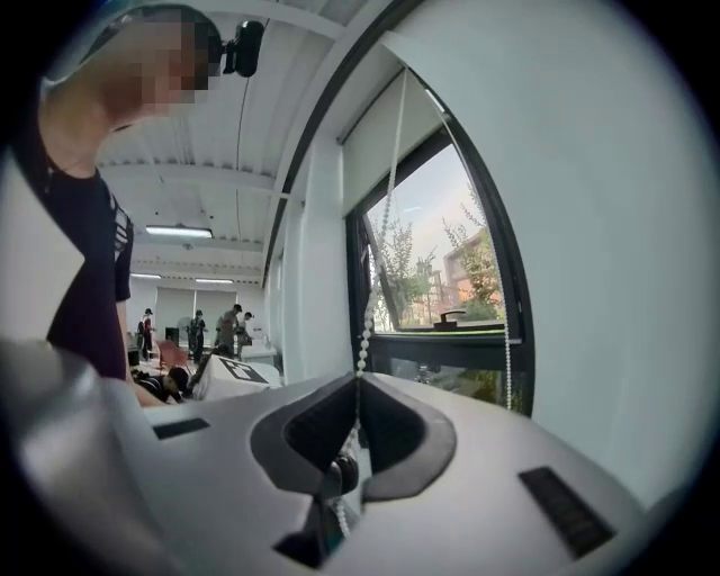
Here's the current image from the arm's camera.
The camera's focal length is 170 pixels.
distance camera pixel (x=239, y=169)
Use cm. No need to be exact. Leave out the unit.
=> 151
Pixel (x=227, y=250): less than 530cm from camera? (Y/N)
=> Y
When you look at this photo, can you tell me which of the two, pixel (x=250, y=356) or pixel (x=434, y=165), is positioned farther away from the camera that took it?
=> pixel (x=250, y=356)
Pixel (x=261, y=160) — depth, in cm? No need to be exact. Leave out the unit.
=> 147
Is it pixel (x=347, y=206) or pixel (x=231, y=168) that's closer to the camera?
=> pixel (x=347, y=206)
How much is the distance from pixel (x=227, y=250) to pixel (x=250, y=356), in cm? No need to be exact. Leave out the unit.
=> 234
